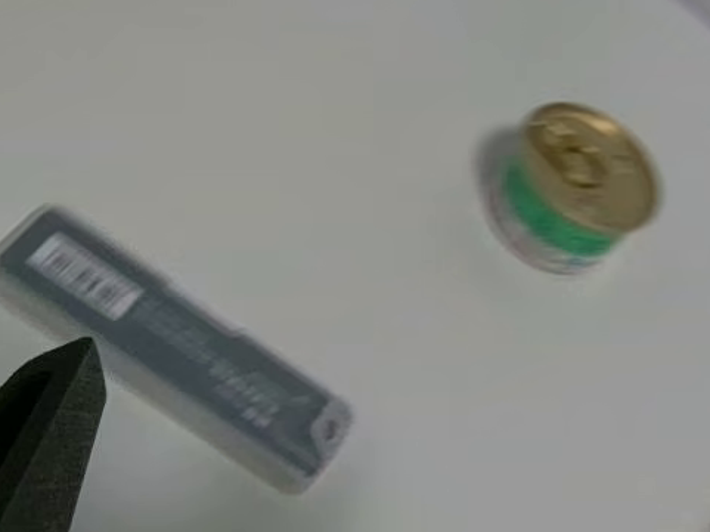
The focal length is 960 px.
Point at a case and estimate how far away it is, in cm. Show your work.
Pixel: (166, 346)
Edges: (4, 236), (333, 459)
Span in pixels = sqrt((333 - 4)^2 + (459 - 236)^2) = 397 px
True span: about 12.7 cm
Distance = focal length * true span / span in pixels = 960 * 12.7 / 397 = 30.7 cm
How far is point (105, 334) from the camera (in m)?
0.304
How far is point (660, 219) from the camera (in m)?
0.443
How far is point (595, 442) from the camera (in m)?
0.376
